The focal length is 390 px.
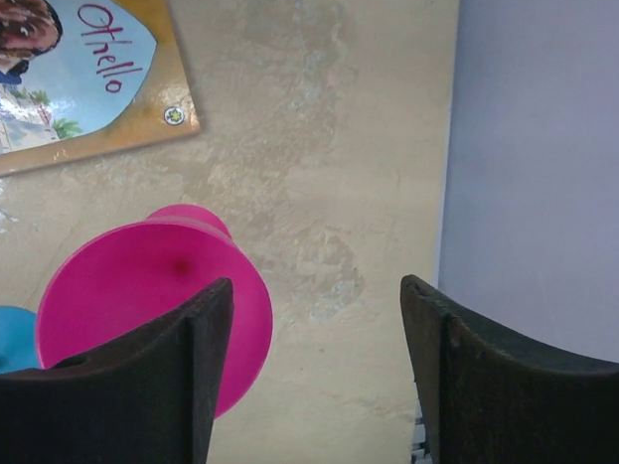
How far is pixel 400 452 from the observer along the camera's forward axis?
15.18 inches

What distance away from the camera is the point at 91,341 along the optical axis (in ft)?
0.54

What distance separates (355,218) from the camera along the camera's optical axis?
33.7 cm

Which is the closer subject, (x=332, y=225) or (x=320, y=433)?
(x=332, y=225)

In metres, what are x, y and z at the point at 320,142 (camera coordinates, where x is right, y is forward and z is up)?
(0.009, 0.320, 0.073)

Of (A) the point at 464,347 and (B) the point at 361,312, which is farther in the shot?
(B) the point at 361,312

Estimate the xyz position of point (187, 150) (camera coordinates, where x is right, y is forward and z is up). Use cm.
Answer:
(-9.1, 29.4, 6.1)

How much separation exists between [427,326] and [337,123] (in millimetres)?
243

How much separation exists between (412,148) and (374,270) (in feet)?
0.37

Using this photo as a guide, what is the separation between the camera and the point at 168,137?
28.3 centimetres

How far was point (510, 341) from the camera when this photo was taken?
3.13 inches

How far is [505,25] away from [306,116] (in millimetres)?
181

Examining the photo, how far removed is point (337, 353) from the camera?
0.35 metres

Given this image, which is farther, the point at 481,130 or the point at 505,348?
the point at 481,130

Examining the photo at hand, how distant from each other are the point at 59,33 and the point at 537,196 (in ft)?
1.17

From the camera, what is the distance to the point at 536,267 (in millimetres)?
296

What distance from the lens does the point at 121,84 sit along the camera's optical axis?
27.0 cm

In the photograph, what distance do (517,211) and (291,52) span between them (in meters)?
0.22

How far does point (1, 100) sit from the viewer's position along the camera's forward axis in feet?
0.83

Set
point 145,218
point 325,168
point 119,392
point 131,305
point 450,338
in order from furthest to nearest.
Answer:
point 325,168, point 145,218, point 131,305, point 450,338, point 119,392

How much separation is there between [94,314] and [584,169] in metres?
0.30

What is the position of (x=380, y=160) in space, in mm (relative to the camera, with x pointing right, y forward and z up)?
(61, 336, 62)

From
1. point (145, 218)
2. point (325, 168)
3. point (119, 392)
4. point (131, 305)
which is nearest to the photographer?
point (119, 392)
